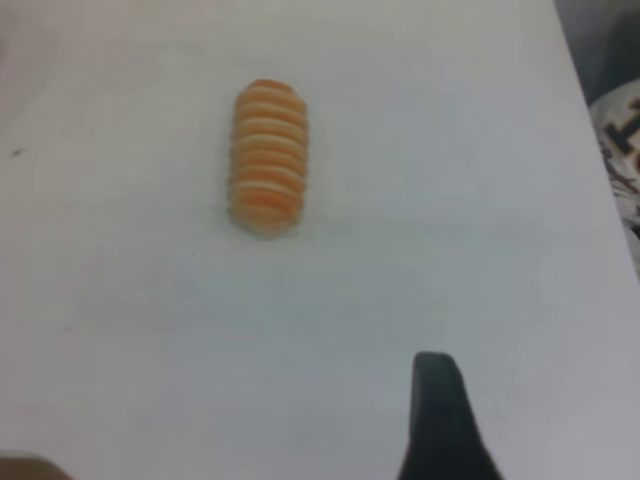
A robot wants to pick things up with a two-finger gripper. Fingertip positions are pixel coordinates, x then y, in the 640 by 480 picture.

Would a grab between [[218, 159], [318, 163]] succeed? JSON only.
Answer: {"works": true}

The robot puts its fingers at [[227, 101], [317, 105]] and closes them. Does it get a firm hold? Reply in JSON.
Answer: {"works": false, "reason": "slips"}

